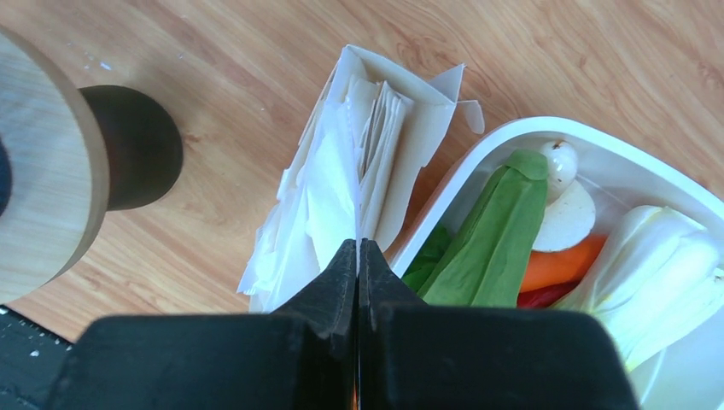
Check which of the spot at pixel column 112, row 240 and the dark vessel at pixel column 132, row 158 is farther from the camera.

spot at pixel column 112, row 240

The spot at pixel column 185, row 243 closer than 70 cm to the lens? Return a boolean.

True

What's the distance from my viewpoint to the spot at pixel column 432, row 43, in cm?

27.6

